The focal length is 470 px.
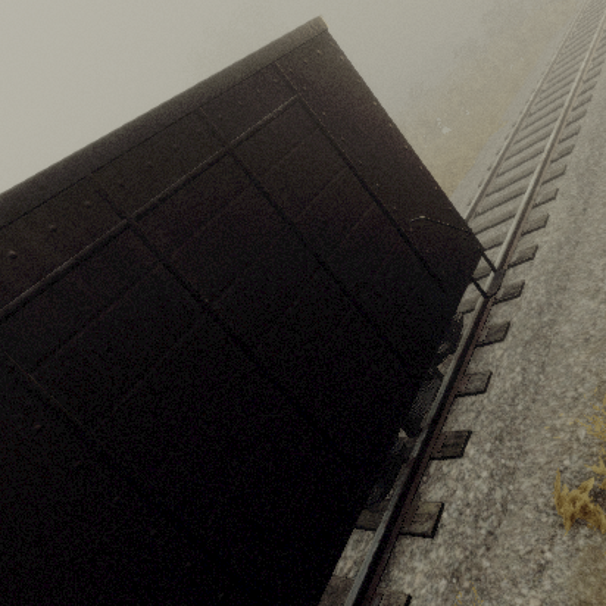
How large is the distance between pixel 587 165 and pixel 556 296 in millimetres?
4319

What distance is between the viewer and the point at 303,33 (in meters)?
5.56

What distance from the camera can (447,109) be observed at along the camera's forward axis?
26.3 meters

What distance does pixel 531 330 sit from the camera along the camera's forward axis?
6.71 m

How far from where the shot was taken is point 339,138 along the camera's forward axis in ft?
17.9

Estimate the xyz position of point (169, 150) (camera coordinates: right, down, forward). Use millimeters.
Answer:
(-1131, -1277, 3941)

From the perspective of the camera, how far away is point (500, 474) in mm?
5095

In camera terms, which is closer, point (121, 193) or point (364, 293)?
point (121, 193)

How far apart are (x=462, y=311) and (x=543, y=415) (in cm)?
295

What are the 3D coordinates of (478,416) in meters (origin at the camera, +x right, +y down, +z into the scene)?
(2.11, 1.40, 5.88)

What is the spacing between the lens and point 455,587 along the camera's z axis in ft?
14.1

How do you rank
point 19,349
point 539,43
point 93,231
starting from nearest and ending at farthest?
point 19,349
point 93,231
point 539,43

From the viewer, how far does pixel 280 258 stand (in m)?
4.35

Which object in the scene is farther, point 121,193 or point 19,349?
point 121,193

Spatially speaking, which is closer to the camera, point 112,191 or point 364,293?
point 112,191

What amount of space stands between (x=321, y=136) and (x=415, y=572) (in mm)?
4618

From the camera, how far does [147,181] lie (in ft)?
12.2

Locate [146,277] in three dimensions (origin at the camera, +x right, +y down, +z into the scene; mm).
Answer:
(-1182, -193, 3448)

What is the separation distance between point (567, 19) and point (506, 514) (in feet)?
99.6

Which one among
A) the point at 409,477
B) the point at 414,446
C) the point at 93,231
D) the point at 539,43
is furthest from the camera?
the point at 539,43

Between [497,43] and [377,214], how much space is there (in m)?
31.7

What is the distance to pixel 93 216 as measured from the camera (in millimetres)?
3329

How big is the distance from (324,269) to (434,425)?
278cm
